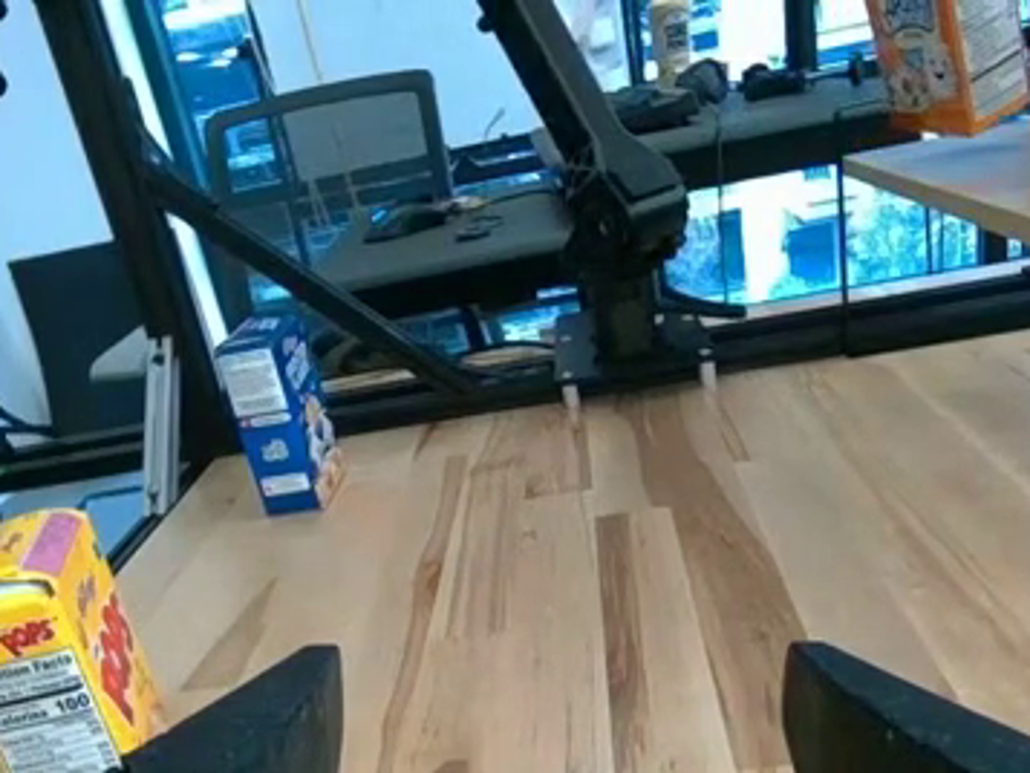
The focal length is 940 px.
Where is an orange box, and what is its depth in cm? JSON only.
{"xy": [950, 44], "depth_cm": 52.1}
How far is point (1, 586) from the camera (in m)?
0.306
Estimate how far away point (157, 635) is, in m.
0.530
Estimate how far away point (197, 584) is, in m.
0.579
